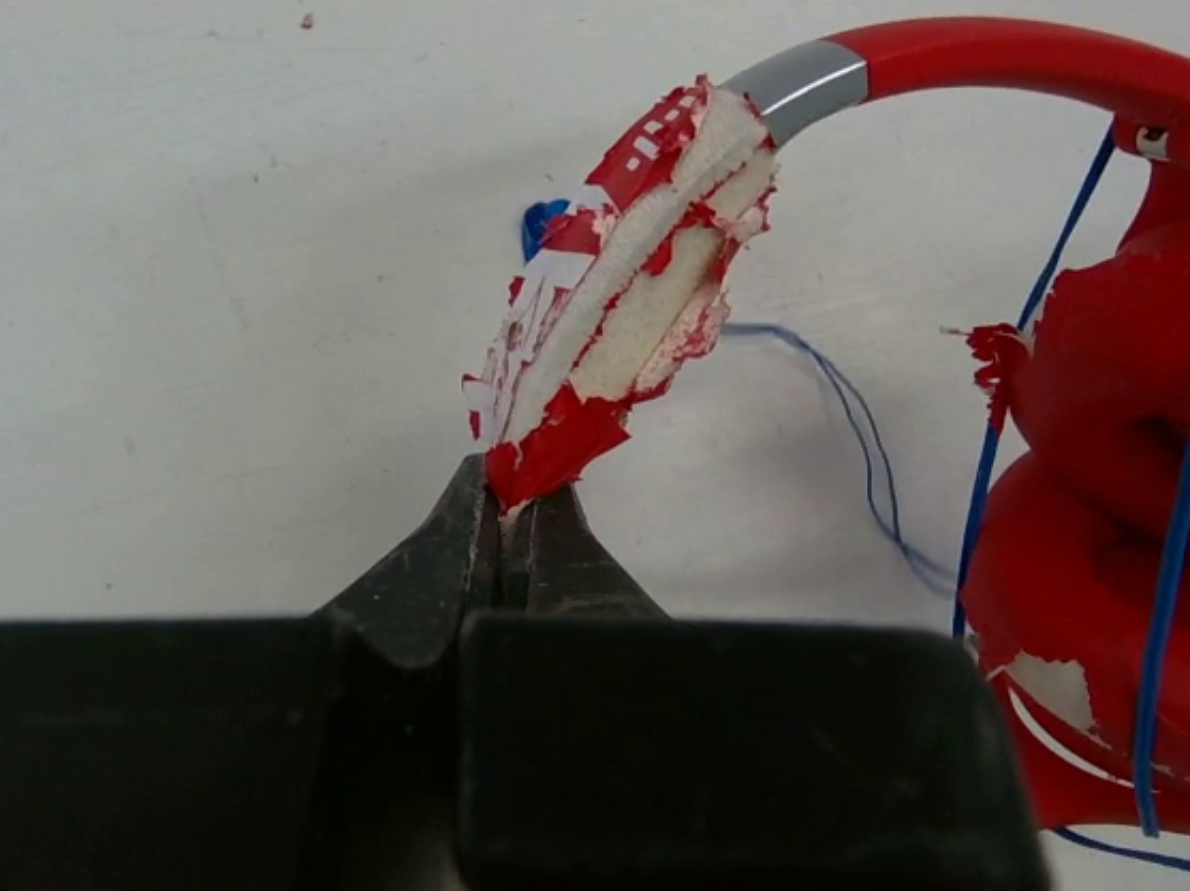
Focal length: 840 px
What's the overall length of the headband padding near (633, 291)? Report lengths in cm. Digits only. 6
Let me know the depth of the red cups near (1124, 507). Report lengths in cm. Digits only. 15
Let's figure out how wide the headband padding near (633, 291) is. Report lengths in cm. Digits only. 3
